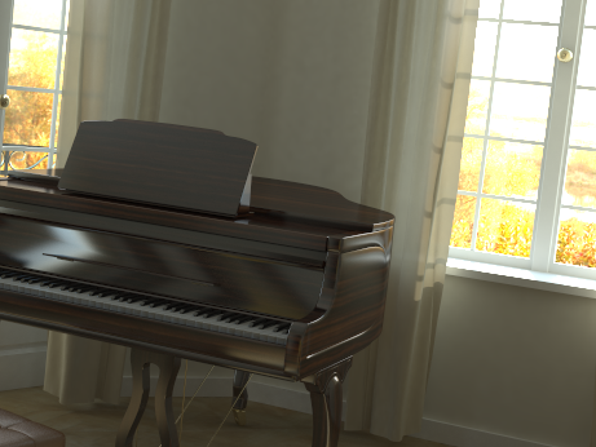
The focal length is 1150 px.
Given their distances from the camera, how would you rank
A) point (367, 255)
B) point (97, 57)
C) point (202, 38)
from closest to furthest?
point (367, 255), point (97, 57), point (202, 38)

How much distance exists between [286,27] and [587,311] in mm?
2024

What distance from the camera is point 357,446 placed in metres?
5.35

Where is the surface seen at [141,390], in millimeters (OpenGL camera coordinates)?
(-575, -615, -4222)

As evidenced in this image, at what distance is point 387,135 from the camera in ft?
17.9

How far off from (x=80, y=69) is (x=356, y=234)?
2021 millimetres

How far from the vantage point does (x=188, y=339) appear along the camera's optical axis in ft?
11.8

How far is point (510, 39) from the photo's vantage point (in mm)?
5638

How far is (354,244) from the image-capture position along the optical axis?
3714 mm

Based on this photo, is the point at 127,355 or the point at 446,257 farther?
the point at 127,355

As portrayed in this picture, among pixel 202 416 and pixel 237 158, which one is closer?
pixel 237 158

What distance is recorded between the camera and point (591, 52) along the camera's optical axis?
216 inches

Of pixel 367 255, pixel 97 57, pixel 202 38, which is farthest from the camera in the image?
pixel 202 38

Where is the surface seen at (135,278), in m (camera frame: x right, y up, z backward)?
(-0.56, -0.19, -3.91)

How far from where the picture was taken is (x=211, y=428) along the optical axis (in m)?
5.38

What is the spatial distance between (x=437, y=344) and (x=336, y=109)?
1.25 m

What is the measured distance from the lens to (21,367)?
18.7 feet

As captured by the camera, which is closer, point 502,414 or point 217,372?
point 502,414

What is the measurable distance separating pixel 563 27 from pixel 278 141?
150cm

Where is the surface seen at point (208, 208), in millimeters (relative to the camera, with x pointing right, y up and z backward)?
(-300, 50, -3857)

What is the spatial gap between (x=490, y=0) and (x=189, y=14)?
1491 mm

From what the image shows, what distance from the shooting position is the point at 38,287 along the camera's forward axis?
12.7 feet

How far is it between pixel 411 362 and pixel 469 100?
53.5 inches
